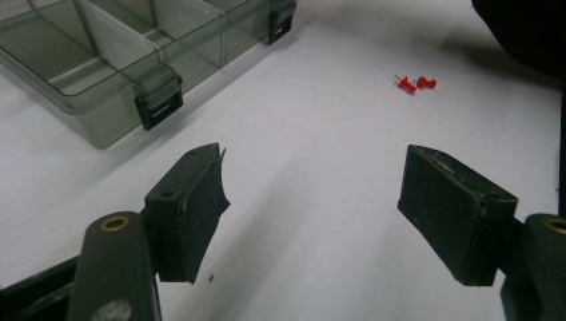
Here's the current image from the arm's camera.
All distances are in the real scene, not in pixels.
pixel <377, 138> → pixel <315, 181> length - 0.06 m.
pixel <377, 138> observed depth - 0.20 m.
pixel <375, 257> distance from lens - 0.15 m.
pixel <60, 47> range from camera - 0.19 m.
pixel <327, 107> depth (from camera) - 0.20 m.
